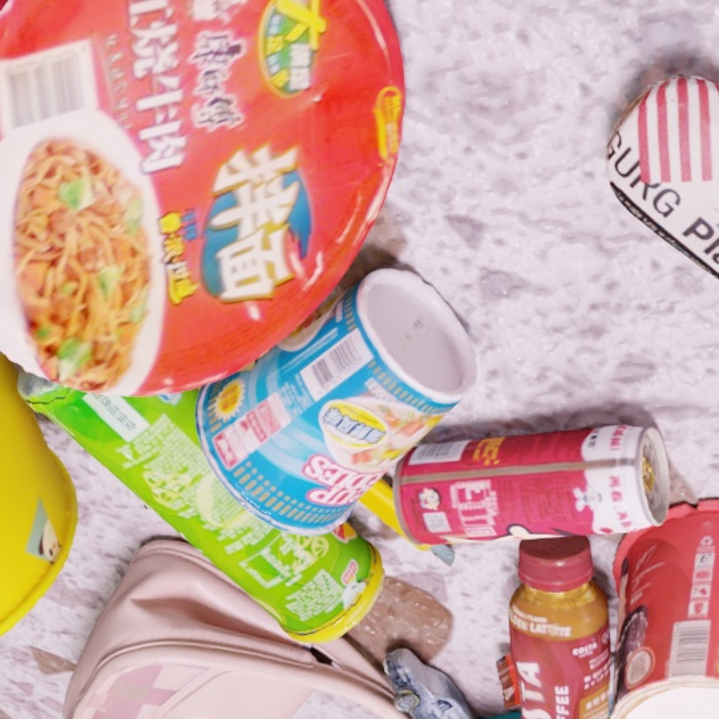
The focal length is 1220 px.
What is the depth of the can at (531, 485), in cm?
61.9
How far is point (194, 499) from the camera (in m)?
0.605
